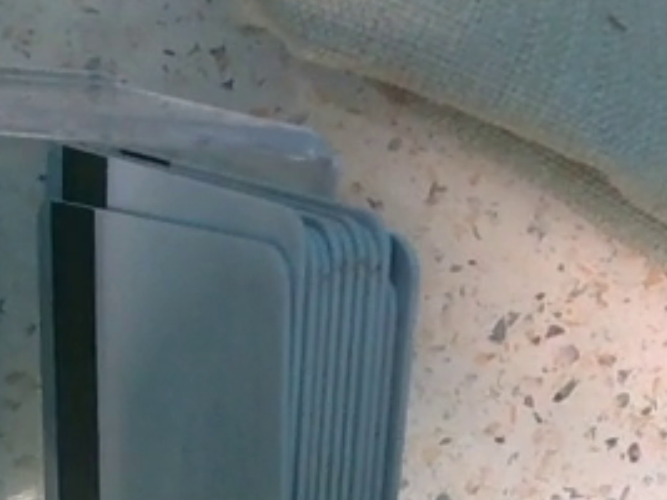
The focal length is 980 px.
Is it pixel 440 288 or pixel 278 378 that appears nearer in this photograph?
pixel 278 378

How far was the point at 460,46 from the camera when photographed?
0.10 metres

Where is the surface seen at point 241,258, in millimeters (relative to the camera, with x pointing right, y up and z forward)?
(-7, -1, 79)

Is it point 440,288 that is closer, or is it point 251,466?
point 251,466

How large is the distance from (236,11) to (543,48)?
0.06 m

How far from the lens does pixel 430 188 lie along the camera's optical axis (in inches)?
6.05

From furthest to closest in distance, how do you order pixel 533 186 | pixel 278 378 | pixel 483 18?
pixel 533 186
pixel 483 18
pixel 278 378

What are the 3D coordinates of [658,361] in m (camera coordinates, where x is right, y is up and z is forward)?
(0.056, -0.019, 0.165)

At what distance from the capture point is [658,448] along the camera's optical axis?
168 mm

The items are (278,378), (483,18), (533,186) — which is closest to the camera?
(278,378)

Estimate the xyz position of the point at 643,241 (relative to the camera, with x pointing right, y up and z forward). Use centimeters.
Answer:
(4.2, 0.1, 13.1)

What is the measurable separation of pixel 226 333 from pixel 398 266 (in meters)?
0.01

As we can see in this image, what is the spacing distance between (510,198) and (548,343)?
0.083 feet

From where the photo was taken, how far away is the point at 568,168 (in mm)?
121

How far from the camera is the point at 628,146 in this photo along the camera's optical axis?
10.7cm

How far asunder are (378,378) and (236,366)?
0.039ft

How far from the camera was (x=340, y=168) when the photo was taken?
15.1 centimetres

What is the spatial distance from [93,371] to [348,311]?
39mm

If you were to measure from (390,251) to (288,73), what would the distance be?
0.246 ft

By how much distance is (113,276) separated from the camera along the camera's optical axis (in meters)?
0.10

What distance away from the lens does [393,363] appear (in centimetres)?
8.0

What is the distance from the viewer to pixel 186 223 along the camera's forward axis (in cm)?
8.5

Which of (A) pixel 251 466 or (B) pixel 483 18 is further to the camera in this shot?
(B) pixel 483 18
